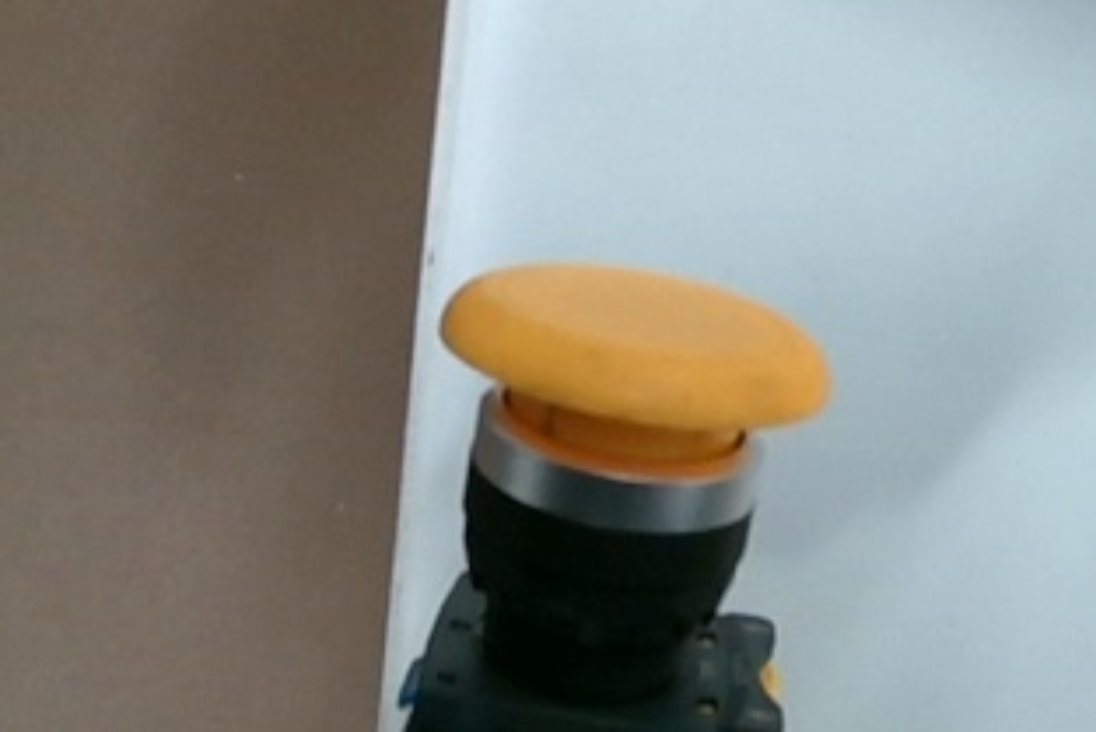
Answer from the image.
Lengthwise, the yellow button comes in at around 39 millimeters.
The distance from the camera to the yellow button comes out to 129 millimeters.
